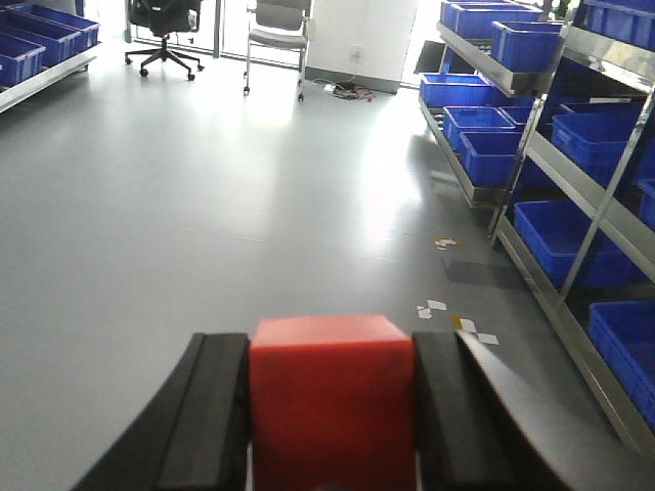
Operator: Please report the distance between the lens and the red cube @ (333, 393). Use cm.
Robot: The depth is 9.5 centimeters.
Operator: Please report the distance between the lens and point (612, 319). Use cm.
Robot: The depth is 154.3 centimeters.
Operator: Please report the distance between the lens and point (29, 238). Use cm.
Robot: The depth is 186.0 centimeters.
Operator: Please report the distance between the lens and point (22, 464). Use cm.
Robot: The depth is 112.2 centimeters.
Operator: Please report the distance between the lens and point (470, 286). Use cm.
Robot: The depth is 204.6 centimeters.
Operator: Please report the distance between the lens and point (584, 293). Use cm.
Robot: The depth is 179.8 centimeters.
